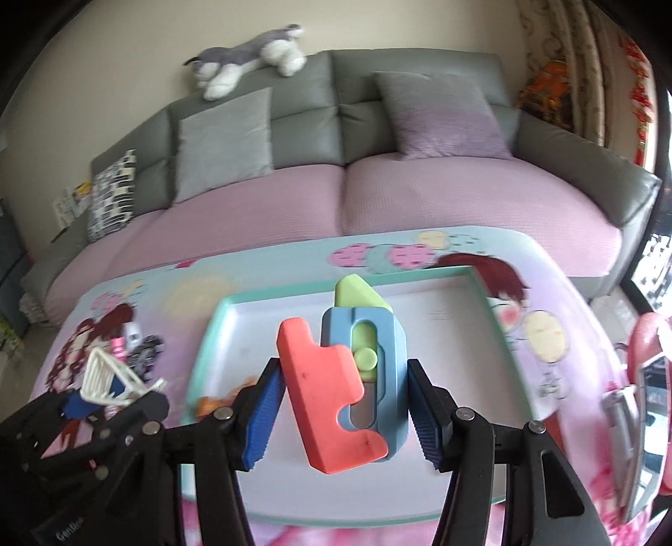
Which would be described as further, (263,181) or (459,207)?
(263,181)

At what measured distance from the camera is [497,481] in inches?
5.23

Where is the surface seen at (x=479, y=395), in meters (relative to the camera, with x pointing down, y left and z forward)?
(0.085, -0.119, 0.187)

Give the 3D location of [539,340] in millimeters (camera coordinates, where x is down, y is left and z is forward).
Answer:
(44, -201, 202)

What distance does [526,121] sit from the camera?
67.4 cm

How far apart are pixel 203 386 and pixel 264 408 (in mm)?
183

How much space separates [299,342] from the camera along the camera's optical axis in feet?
0.347

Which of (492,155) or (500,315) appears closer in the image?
(500,315)

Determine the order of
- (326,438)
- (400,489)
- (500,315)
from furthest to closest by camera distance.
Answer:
(500,315)
(400,489)
(326,438)

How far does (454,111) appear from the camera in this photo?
0.620 metres

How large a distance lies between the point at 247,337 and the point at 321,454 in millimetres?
216

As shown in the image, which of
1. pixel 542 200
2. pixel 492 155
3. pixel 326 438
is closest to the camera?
pixel 326 438

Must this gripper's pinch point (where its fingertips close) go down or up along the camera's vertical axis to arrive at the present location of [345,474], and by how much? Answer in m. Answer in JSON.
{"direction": "down", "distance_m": 0.101}

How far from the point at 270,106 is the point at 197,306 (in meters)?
0.870

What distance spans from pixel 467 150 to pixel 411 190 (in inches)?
14.73

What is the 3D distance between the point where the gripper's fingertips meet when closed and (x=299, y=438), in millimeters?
110

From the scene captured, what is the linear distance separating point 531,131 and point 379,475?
3.883ft

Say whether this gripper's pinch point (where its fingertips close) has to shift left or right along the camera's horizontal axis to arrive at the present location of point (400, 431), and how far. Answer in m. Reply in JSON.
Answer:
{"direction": "right", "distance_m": 0.024}

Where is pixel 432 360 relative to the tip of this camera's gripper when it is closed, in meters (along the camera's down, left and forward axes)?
(0.023, -0.084, 0.093)

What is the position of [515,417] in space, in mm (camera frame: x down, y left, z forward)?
(100, -145, 160)

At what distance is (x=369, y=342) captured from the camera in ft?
0.364

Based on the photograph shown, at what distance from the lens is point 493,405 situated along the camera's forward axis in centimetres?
17.7

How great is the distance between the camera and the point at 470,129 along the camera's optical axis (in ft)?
2.065

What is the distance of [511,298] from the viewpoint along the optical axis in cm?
24.9

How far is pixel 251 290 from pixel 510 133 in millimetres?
1108

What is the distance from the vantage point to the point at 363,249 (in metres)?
0.371

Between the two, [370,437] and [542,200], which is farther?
[542,200]
